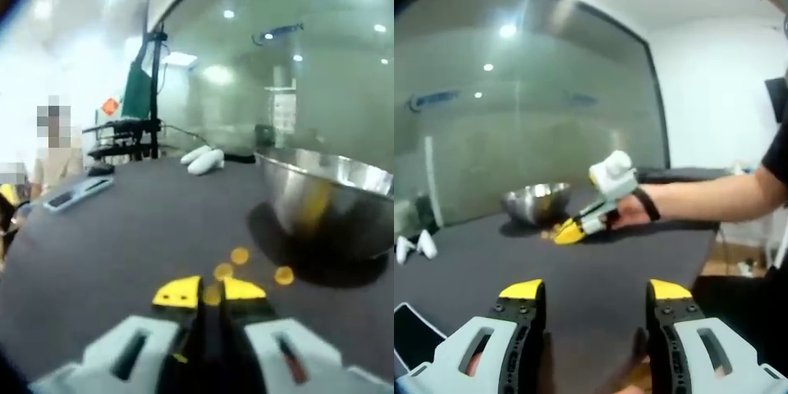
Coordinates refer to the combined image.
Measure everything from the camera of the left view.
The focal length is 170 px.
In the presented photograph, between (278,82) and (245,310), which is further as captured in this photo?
(278,82)

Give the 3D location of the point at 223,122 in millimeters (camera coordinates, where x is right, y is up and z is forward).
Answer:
(119, 357, 768)

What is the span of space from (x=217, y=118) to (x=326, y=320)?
2.827 ft

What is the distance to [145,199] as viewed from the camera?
276mm

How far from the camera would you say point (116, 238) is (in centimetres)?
17.3

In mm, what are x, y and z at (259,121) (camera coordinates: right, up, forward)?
(235, 292, 584)

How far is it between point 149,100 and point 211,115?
1.088ft

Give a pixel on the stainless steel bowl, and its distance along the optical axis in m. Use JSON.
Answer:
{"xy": [339, 204], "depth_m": 0.074}

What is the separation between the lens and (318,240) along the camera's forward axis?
10.1 centimetres

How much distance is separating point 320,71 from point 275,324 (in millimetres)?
593

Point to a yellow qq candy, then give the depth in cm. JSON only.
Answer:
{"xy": [211, 294], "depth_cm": 11.3}

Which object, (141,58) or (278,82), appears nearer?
(278,82)

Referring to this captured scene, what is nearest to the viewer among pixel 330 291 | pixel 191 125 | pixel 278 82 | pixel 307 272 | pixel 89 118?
pixel 330 291

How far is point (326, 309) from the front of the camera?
0.08m

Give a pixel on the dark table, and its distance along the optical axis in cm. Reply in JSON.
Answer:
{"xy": [106, 246], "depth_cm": 16.0}

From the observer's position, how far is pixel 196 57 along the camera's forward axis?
0.79 metres

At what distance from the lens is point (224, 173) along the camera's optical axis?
0.43 meters

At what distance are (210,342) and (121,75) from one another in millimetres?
3988

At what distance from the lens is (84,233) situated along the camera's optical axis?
0.592 feet

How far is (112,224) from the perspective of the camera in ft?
0.66
